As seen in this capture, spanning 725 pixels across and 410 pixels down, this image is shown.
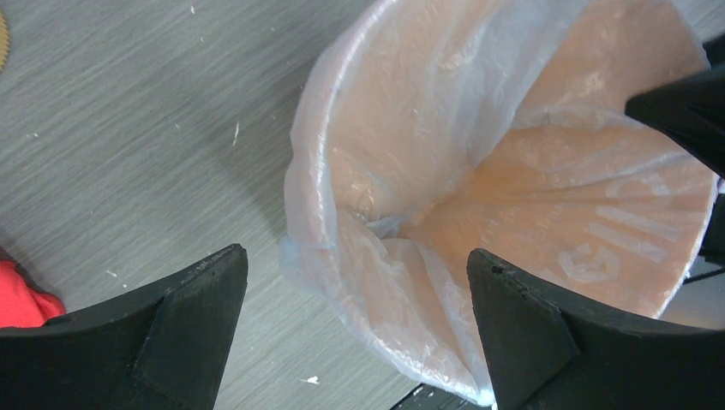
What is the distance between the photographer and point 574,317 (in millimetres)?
75

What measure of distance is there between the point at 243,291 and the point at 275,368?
0.322 m

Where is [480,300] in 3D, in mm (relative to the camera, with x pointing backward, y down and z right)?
(-131, 34, 42)

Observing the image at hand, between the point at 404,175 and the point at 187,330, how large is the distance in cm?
30.4

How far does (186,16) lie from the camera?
355 mm

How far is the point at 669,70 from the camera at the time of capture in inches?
8.39

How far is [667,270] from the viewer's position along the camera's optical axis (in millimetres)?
228

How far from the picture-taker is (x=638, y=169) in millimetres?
251

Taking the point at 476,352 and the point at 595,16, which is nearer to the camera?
the point at 476,352

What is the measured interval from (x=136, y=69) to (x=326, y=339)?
1.130 feet

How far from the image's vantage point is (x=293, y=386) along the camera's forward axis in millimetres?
430

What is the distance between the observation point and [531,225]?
0.999 ft

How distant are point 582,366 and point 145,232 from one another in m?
0.398

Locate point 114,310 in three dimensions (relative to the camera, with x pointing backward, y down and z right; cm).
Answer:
(-8.1, 2.3, -5.5)

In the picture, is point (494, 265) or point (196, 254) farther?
point (196, 254)

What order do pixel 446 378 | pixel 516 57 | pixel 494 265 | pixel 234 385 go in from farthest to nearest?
1. pixel 234 385
2. pixel 516 57
3. pixel 446 378
4. pixel 494 265

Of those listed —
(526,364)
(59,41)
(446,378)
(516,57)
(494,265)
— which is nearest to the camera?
(526,364)

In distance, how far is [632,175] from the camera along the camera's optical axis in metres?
0.256

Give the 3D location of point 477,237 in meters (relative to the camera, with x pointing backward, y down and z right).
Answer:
(-0.340, 0.030, 0.106)

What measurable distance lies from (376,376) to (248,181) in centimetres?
28.0

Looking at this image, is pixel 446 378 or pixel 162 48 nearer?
pixel 446 378

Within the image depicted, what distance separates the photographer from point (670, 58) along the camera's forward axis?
8.29 inches

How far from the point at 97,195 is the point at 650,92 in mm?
451
